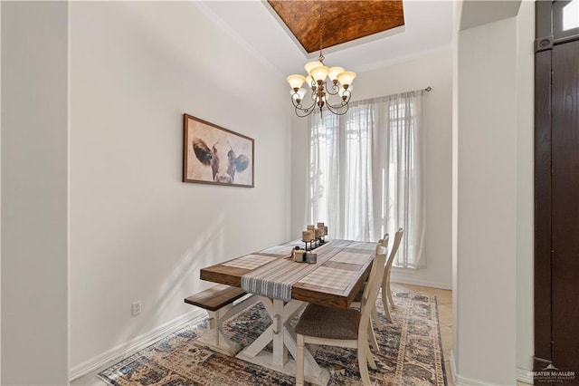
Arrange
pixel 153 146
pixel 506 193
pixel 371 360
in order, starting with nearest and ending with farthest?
pixel 506 193 → pixel 371 360 → pixel 153 146

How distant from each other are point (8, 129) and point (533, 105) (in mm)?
2517

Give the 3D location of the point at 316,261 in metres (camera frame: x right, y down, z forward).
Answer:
(0.22, 0.56, 2.08)

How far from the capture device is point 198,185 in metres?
2.71

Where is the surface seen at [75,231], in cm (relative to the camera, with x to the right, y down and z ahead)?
(-148, 27, 174)

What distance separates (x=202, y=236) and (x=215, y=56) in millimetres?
2081

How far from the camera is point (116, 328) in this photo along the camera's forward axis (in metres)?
1.97

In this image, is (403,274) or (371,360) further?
(403,274)

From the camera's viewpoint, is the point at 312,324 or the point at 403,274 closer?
the point at 312,324

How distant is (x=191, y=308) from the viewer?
102 inches

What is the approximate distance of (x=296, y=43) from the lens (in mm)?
3451

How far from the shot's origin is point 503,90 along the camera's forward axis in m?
1.54

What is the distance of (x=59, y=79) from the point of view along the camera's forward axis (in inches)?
18.7

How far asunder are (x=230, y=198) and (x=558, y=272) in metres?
2.95

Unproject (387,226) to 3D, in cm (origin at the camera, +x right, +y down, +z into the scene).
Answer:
(145, 50, 373)

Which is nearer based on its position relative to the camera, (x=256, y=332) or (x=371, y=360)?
(x=371, y=360)

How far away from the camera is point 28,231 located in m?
0.44

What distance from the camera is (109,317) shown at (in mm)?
1938

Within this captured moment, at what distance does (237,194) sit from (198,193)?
66cm

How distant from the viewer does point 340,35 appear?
3412 millimetres

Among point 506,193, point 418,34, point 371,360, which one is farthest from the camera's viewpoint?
point 418,34

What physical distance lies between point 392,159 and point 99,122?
346cm

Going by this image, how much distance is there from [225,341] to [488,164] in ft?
7.48
